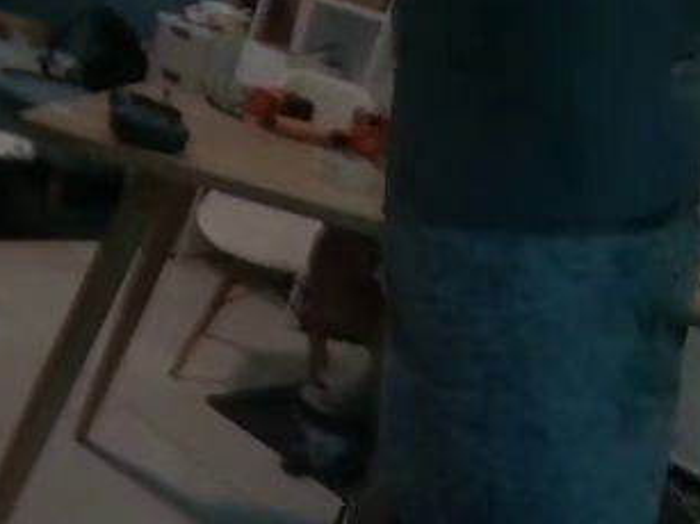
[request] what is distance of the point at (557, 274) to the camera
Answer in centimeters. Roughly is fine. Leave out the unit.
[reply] 7
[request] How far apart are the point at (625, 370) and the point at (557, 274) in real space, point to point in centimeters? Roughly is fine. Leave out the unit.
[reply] 1
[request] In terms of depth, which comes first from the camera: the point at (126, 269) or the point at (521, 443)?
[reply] point at (521, 443)
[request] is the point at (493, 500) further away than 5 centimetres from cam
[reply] yes
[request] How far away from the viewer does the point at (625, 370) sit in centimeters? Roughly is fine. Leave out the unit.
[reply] 7
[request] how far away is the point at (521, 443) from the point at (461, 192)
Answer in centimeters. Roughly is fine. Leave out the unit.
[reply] 2
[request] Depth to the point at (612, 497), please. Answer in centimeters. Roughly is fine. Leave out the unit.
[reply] 7
